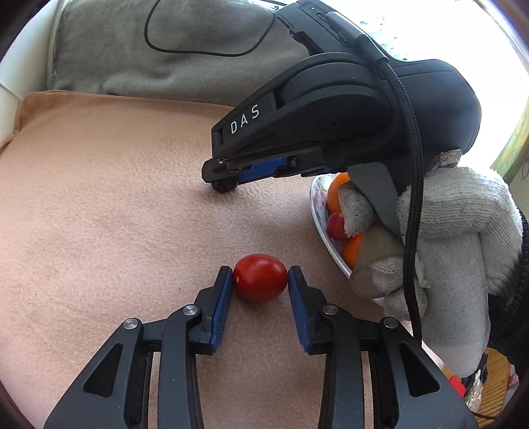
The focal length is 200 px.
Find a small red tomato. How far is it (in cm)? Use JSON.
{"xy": [260, 276], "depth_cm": 11.1}
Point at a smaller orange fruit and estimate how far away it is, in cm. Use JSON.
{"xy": [333, 203], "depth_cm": 18.4}
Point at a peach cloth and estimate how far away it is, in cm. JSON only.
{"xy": [114, 230], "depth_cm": 11.7}
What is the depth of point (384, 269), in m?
0.075
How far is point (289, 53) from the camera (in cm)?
21.1
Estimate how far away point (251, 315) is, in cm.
11.7
